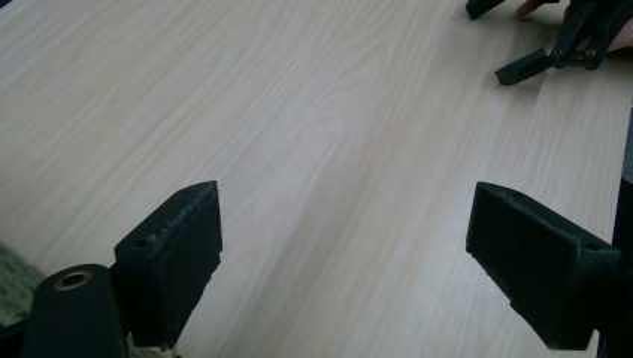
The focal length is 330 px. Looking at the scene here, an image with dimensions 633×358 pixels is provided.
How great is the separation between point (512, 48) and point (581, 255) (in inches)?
13.61

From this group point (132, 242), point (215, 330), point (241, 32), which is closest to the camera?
point (132, 242)

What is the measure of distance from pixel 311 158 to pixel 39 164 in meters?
0.220

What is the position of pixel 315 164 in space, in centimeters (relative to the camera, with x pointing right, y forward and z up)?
(-0.1, 26.7, 1.2)

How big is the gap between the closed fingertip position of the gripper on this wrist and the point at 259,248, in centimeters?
14.1

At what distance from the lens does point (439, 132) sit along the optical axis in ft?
0.939

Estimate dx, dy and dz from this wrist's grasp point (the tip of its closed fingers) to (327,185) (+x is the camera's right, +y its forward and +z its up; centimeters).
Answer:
(-0.1, 14.7, 0.2)

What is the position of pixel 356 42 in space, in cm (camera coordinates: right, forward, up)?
(4.0, 32.7, 13.9)

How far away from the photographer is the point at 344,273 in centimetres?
23.3

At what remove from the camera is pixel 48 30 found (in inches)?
12.79

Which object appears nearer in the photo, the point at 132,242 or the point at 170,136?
the point at 132,242

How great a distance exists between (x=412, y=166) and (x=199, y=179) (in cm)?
17.5

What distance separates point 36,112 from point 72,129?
0.131ft

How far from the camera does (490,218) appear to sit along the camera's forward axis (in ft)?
0.282

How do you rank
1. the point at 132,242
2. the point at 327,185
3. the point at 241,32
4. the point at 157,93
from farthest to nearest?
the point at 241,32 > the point at 157,93 > the point at 327,185 > the point at 132,242

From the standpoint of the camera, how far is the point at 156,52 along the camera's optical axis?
1.028ft

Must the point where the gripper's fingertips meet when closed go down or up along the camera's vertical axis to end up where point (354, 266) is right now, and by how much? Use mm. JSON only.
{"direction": "down", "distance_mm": 56}

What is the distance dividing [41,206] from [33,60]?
6.26 inches

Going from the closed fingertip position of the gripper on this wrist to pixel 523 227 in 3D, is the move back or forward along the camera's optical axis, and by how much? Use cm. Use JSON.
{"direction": "back", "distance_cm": 3.8}

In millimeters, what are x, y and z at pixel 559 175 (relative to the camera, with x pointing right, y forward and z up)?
(205, 272, 3)

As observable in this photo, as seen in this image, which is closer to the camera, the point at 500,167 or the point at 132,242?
the point at 132,242

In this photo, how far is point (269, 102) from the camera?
0.292 metres

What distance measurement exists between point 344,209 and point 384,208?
0.032 m

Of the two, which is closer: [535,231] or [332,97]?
[535,231]

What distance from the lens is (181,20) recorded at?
1.095 ft

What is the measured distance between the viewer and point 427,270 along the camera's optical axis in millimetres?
236

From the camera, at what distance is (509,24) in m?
0.348
